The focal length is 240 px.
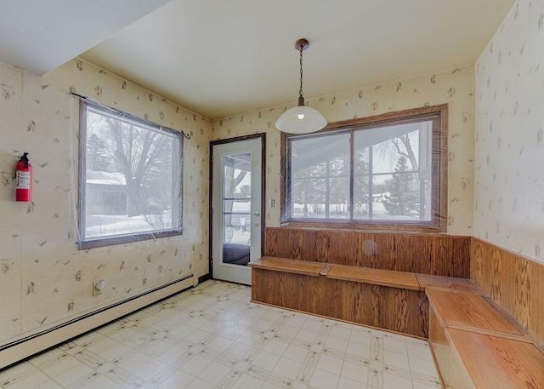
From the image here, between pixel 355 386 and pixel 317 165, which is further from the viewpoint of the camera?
pixel 317 165

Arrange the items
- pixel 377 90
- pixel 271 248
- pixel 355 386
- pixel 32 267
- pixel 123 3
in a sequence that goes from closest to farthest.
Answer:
pixel 123 3
pixel 355 386
pixel 32 267
pixel 377 90
pixel 271 248

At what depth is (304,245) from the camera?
300cm

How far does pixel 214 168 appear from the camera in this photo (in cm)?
371

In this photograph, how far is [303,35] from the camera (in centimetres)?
188

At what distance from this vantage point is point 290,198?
3.20m

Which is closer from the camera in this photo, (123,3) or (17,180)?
(123,3)

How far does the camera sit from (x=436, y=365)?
5.80 feet

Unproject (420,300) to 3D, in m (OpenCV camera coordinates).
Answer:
(1.30, 0.92, 2.13)

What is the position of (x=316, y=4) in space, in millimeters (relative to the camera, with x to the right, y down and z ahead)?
(292, -1240, 1595)

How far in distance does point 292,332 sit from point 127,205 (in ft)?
6.85

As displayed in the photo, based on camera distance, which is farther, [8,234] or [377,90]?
[377,90]

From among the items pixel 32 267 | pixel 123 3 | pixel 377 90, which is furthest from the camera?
pixel 377 90

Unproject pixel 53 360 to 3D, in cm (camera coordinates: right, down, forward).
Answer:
(-164, 124, 183)

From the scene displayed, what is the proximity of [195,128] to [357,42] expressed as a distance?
2367 mm

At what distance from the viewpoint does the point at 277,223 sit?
10.6 ft

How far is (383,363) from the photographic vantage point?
5.92 ft

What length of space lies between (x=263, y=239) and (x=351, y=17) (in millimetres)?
2537

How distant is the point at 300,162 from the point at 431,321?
208 cm

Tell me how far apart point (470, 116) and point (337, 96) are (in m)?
1.32

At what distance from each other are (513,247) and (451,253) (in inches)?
32.0

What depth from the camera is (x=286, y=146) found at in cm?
320

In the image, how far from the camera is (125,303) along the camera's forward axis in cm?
251
